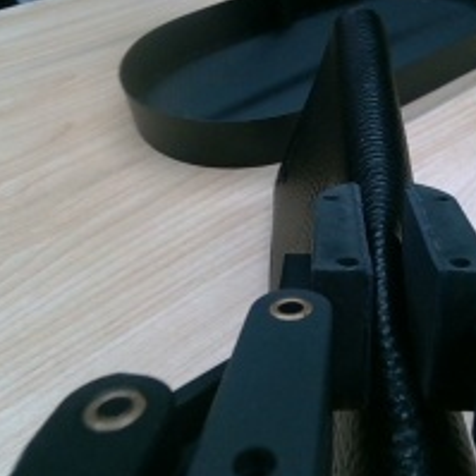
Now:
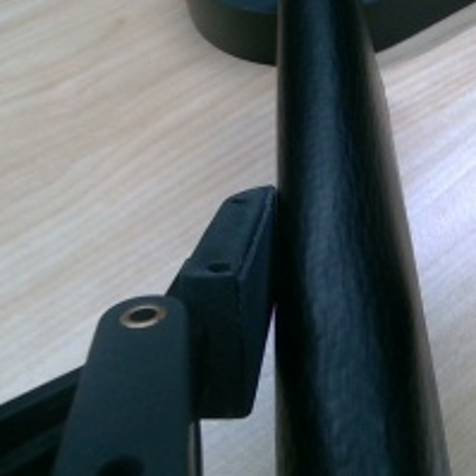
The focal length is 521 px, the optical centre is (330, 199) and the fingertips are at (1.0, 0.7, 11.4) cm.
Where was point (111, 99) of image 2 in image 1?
[51, 197]
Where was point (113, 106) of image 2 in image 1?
[52, 204]
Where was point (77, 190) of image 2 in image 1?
[6, 284]
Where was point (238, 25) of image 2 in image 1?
[178, 131]
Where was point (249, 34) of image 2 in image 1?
[188, 139]
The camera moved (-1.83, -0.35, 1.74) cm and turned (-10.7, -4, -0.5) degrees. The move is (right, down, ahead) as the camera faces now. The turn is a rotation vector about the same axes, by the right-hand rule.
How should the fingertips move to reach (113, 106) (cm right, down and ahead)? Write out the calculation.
In image 1: (52, 204)
Lens distortion: small, but there's too little parallax to triangulate reliably
Estimated depth ≈ 25.5 cm
Right of the camera = (x - centre x) · depth / focal length = (113 - 330) · 25.5 / 521 = -10.6 cm
Down from the camera = (y - centre y) · depth / focal length = (106 - 199) · 25.5 / 521 = -4.6 cm
Offset = (right, down, depth) - fingertips = (-10.6, -4.6, 25.5) - (1.0, 0.7, 11.4) = (-11.6, -5.3, 14.1) cm
Between the fingers? no
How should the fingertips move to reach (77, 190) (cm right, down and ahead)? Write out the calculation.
In image 1: (6, 284)
Lens distortion: small, but there's too little parallax to triangulate reliably
Estimated depth ≈ 22.3 cm
Right of the camera = (x - centre x) · depth / focal length = (77 - 330) · 22.3 / 521 = -10.8 cm
Down from the camera = (y - centre y) · depth / focal length = (190 - 199) · 22.3 / 521 = -0.4 cm
Offset = (right, down, depth) - fingertips = (-10.8, -0.4, 22.3) - (1.0, 0.7, 11.4) = (-11.8, -1.1, 10.9) cm
Between the fingers? no
